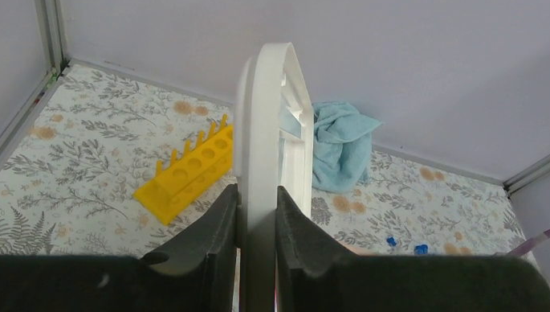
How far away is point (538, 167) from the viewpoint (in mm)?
919

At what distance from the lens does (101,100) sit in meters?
0.66

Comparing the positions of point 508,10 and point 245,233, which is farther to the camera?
point 508,10

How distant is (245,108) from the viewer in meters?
0.12

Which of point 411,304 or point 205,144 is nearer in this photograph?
point 411,304

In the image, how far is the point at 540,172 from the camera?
914 millimetres

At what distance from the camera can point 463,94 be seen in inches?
29.60

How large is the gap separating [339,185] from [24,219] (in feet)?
1.82

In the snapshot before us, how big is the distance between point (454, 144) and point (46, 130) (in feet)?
2.94

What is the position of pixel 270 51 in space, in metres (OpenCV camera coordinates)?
(-0.002, -0.039, 0.127)

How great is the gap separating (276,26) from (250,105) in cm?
57.1

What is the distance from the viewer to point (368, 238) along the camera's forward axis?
0.69 m

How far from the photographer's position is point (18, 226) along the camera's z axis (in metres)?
0.48

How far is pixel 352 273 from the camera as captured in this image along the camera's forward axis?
0.111ft

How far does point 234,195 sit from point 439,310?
0.10m

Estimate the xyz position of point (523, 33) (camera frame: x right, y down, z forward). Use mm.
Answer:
(454, -224, 636)

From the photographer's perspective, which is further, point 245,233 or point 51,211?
point 51,211

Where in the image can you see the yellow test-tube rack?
[192, 167]
